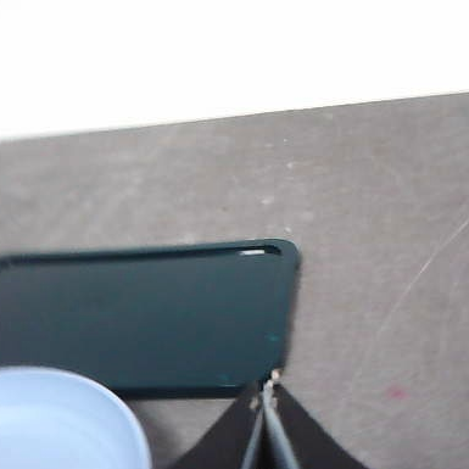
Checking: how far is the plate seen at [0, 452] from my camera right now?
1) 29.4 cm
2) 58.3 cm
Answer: 1
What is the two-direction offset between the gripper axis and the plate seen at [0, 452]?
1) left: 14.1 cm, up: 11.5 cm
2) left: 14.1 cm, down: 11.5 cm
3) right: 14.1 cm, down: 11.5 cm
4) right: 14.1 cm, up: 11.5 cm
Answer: 2
